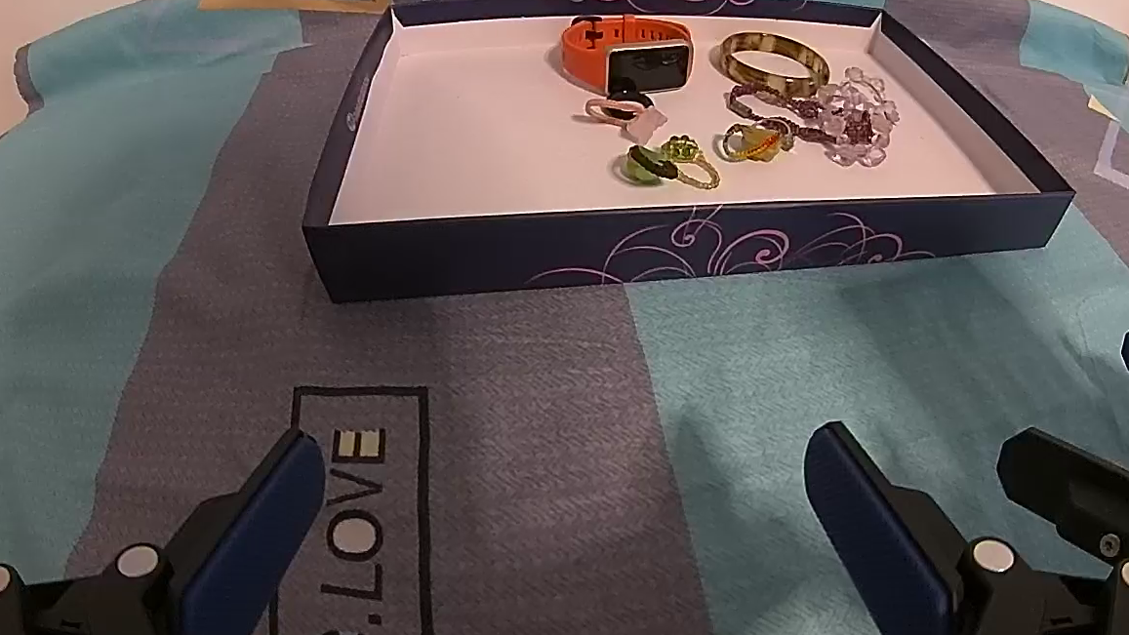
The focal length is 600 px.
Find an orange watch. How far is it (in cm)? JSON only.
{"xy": [626, 53], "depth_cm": 25.9}
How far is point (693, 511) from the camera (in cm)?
13.8
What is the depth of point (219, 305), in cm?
18.2
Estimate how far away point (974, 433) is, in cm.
14.7
